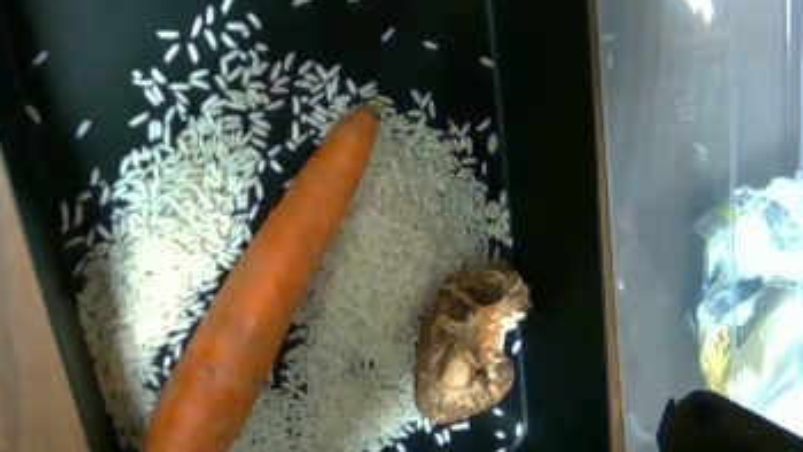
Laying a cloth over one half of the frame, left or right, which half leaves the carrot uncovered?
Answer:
Right.
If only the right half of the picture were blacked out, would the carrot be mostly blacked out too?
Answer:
No.
